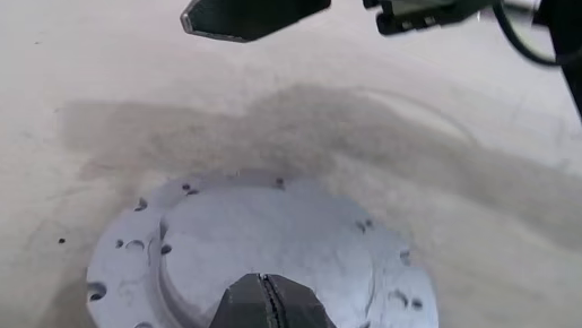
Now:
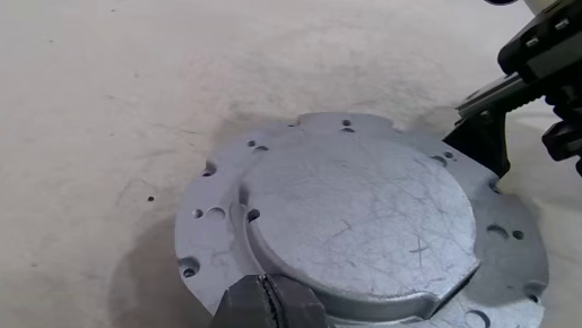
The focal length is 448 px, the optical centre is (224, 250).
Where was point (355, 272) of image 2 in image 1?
out of view
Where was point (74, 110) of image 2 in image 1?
out of view
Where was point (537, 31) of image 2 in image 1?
moved
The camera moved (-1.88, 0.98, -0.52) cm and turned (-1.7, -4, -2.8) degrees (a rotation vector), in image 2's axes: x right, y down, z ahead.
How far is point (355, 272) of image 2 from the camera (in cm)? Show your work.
Match in image 1: out of view, so can't triangulate
Estimated depth ≈ 10.1 cm
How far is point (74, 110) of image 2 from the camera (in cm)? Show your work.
Match in image 1: out of view, so can't triangulate
Estimated depth ≈ 19.5 cm
